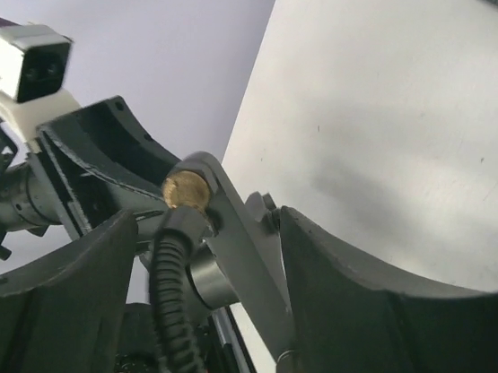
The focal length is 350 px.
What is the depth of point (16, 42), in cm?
20.1
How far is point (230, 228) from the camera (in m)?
0.22
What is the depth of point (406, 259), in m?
0.24
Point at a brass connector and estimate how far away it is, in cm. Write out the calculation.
Pixel: (185, 188)
Edges: (162, 187), (210, 194)
Size in pixels = √((210 - 162)² + (194 - 187)²) = 49 px
Physical size ≈ 2.6 cm
Distance from the camera = focal length × physical size / size in pixels = 350 × 2.6 / 49 = 18.6 cm
